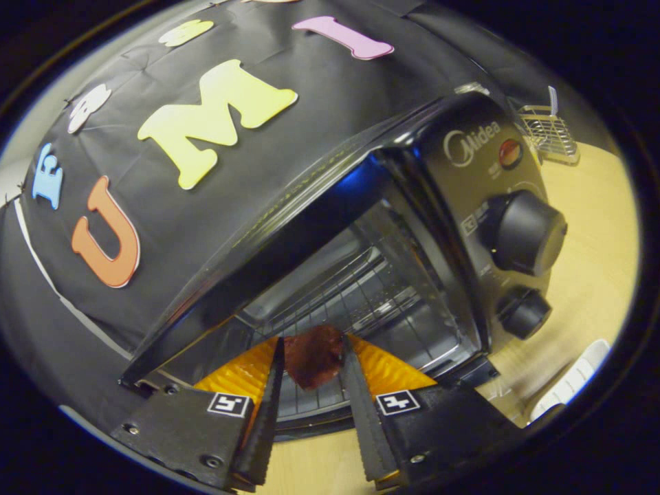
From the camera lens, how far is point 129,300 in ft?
1.485

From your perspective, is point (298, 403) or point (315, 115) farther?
point (315, 115)

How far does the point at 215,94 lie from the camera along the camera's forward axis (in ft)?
1.125

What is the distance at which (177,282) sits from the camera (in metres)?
0.467

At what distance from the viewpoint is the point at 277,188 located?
44.5cm

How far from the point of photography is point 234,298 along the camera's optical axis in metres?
0.083

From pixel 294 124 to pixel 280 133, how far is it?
39 millimetres

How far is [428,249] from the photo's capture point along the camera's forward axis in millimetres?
80

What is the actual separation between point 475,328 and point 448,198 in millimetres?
94

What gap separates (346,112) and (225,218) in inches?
15.12

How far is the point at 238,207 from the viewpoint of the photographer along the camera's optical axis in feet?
1.459

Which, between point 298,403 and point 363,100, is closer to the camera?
point 298,403

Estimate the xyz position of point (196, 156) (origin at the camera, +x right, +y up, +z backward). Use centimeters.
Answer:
(-29.2, 23.7, -38.9)

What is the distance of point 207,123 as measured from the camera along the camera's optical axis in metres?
0.367

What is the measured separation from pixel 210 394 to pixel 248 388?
0.021 m

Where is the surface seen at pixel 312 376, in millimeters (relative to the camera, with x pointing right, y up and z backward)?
(-9, -93, -118)

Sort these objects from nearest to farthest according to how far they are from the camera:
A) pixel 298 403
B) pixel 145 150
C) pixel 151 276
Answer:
pixel 298 403, pixel 145 150, pixel 151 276

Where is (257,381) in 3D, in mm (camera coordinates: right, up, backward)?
(-32, -71, -81)

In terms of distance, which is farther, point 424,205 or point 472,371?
point 472,371

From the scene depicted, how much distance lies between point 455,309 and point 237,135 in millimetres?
507

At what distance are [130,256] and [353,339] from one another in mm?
629

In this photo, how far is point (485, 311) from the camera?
9.0 centimetres

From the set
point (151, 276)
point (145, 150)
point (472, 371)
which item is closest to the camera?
point (472, 371)
